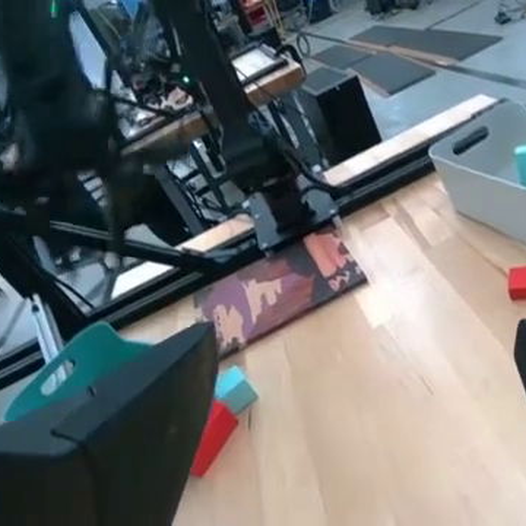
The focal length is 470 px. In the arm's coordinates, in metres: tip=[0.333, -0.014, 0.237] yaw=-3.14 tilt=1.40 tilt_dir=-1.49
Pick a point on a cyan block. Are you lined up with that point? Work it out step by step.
Cyan block: pixel (237, 390)
Going straight down, the gripper lands: below the picture
Error right in the picture ≈ -0.204 m
Error up in the picture ≈ 0.240 m
Picture right, in the arm's axes = (cos(yaw), sin(yaw)) = (cos(-3.14), sin(-3.14)) = (-1.000, -0.002)
Picture up, in the arm's axes = (-sin(yaw), cos(yaw)) = (0.002, -1.000)
Move = error right × picture right + error up × picture up = -0.204 × (-1.000, -0.002) + 0.240 × (0.002, -1.000) = (0.204, -0.240) m
New position = tip + move = (0.333, -0.014) + (0.204, -0.240) = (0.537, -0.254) m
Distance to move = √(0.204² + (-0.240)²) = 0.315 m
Lined up (within 0.02 m)? 0.315 ≥ 0.02, so no
